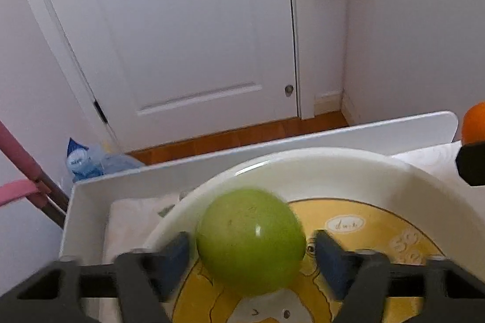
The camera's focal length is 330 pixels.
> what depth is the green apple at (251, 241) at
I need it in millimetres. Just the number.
134
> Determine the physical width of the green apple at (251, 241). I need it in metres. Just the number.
0.050
